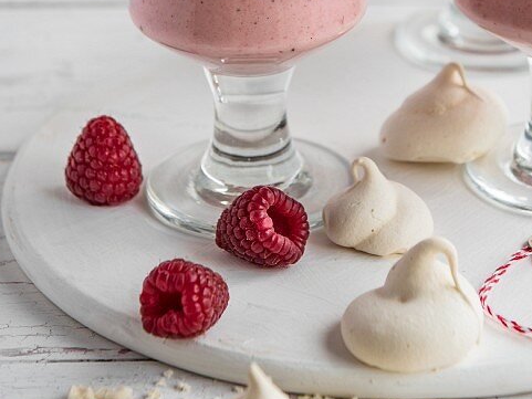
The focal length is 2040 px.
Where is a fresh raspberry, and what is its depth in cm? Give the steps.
Pixel: (103, 165)
Endpoints: (100, 117), (107, 205)
Apparent span = √((107 - 100)² + (205 - 117)²) = 88 px
Physical span ≈ 2.4 cm
Distance = focal length · physical span / apparent span = 2040 · 2.4 / 88 = 55.6 cm
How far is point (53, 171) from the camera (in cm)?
57.8
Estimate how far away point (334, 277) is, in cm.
52.3
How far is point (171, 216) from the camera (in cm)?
55.1
